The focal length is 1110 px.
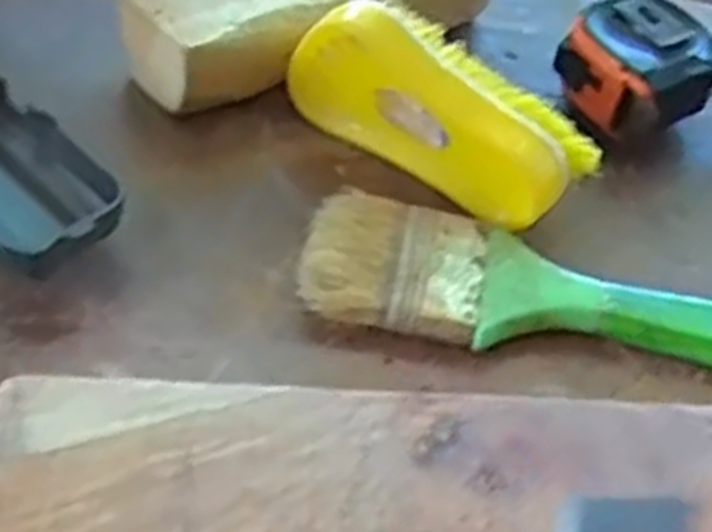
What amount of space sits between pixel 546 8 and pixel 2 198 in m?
0.28

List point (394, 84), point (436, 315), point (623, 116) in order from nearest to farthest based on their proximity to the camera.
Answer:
point (436, 315) → point (394, 84) → point (623, 116)

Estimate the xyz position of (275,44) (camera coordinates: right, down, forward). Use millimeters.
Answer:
(-34, -93, 466)

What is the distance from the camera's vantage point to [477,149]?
1.426 ft

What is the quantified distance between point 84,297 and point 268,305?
0.220 feet

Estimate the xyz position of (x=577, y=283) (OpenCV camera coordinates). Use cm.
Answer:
(8.2, 0.6, 41.6)

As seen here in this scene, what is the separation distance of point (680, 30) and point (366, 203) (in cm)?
16.2

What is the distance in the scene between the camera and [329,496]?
326 millimetres

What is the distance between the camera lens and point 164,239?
0.42 m

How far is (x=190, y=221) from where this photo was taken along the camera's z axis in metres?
0.43

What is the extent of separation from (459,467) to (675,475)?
68 millimetres

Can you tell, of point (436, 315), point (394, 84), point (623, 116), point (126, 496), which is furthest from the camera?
point (623, 116)

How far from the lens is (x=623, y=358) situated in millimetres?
409

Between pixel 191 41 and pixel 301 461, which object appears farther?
pixel 191 41

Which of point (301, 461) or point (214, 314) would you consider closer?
point (301, 461)

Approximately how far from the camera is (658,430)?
358mm

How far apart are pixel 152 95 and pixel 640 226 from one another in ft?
0.70

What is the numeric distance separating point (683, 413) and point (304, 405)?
122 millimetres

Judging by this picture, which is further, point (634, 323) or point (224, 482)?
point (634, 323)

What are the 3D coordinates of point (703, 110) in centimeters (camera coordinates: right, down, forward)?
(15.3, -6.9, 49.5)

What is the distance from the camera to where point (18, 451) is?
323 millimetres

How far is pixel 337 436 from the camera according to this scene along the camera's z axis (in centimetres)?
34.1

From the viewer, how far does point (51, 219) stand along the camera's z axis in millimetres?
418
